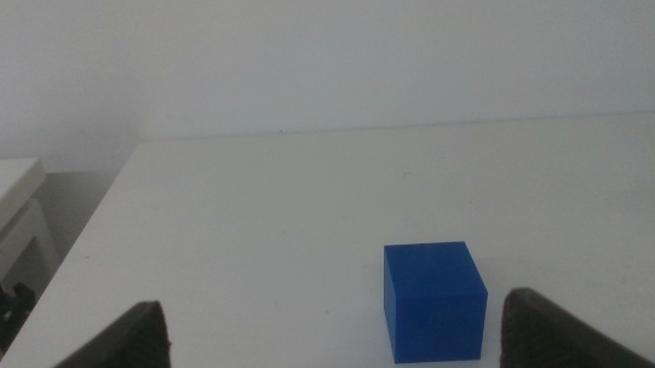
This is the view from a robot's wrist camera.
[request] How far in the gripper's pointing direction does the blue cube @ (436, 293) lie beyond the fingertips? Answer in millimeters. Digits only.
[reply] 156
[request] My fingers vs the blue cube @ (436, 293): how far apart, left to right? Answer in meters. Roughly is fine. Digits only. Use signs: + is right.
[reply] 0.06
